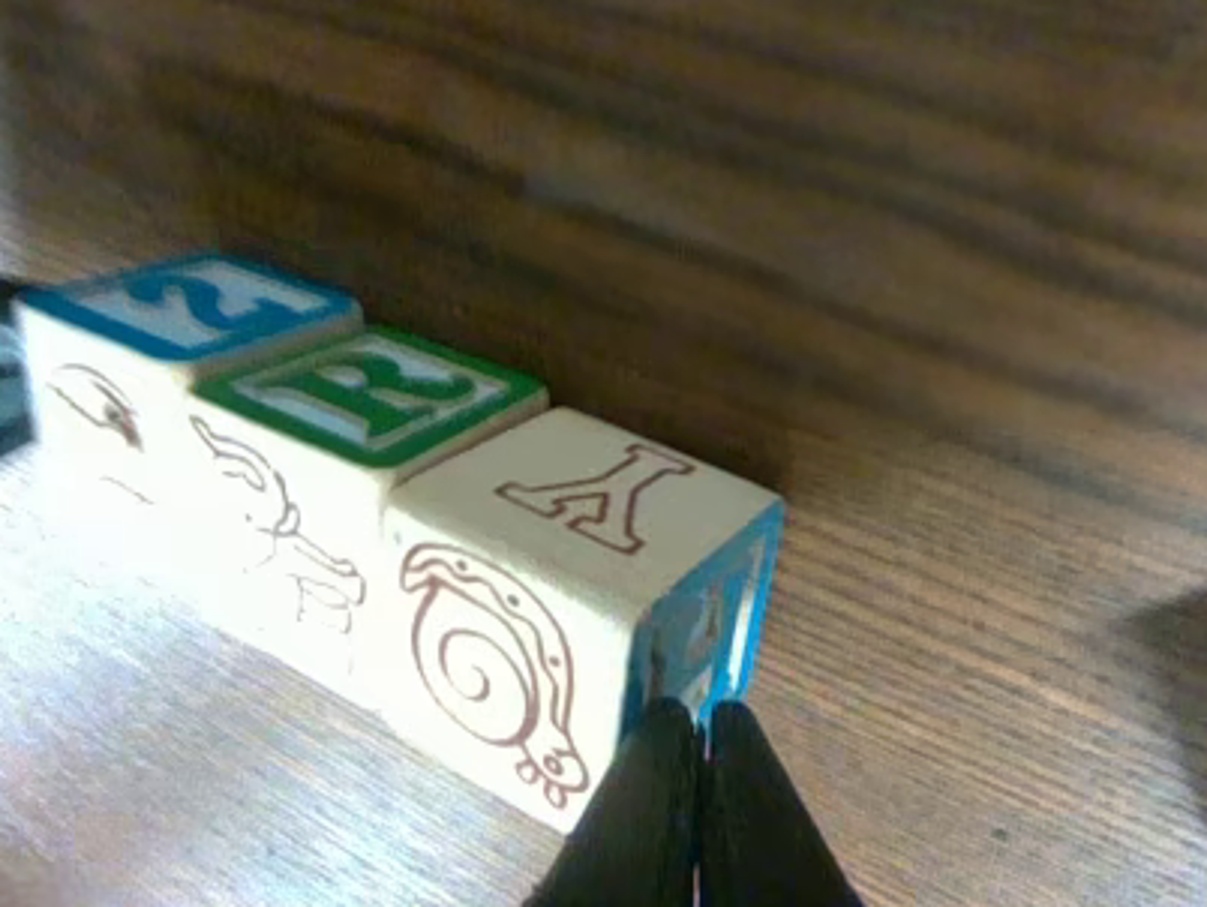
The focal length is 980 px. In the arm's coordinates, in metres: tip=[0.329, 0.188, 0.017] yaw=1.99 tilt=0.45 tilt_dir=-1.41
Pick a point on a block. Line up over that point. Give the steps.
Block: at (574, 563)
Going straight down, the gripper lands at: (767, 640)
Offset right in the picture ≈ -0.010 m
Offset up in the picture ≈ 0.019 m
Picture right, in the arm's axes = (cos(yaw), sin(yaw)) = (cos(1.99), sin(1.99)) = (-0.407, 0.913)
Picture up, in the arm's axes = (-sin(yaw), cos(yaw)) = (-0.913, -0.407)
Move = offset right * picture right + offset up * picture up = -0.010 * (-0.407, 0.913) + 0.019 * (-0.913, -0.407) = (-0.013, -0.017) m
Goal = tip + move = (0.329, 0.188) + (-0.013, -0.017) = (0.316, 0.171) m
Length of the move = sqrt((-0.013)^2 + (-0.017)^2) = 0.021 m
Lined up before moving (within 0.02 m)? 0.021 >= 0.02, so no
